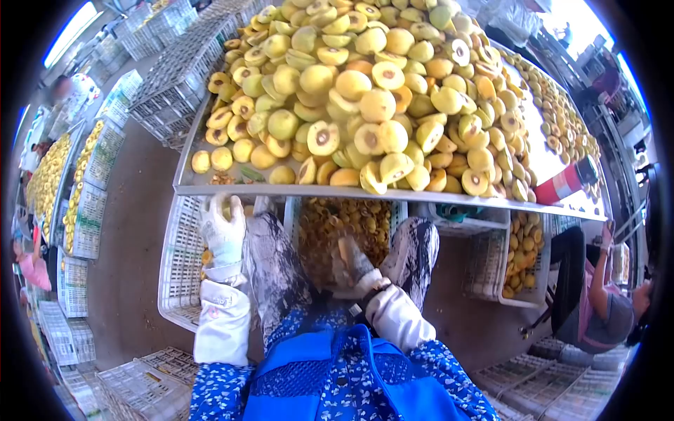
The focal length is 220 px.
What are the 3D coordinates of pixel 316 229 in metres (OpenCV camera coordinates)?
(-0.061, 0.039, 0.726)

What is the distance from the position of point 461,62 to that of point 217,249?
2.087ft

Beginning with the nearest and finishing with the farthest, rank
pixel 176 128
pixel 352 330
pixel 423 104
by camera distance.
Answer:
1. pixel 352 330
2. pixel 423 104
3. pixel 176 128

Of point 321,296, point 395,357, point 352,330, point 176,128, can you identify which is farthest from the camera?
point 176,128

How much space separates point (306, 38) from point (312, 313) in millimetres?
604

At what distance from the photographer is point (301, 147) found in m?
0.462

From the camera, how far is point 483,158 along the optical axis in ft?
1.228

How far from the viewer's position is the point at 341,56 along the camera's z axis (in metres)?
0.340

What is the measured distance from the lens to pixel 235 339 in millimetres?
281

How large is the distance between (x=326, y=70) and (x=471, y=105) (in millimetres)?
305

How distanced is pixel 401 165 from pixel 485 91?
0.963ft

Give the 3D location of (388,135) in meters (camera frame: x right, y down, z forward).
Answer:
(0.091, -0.140, 0.340)

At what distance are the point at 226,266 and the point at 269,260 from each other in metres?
0.157

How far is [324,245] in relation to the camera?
71.1cm

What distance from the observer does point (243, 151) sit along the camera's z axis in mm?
477

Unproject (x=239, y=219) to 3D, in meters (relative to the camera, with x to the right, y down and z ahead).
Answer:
(-0.166, 0.003, 0.348)

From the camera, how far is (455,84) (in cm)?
35.3

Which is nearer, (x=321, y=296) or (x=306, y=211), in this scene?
(x=321, y=296)

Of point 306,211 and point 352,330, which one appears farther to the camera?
point 306,211

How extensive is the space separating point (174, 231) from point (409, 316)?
0.762m

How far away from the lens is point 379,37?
31.1 cm

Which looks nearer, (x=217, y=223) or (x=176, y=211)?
(x=217, y=223)

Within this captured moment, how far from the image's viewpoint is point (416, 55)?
341 mm
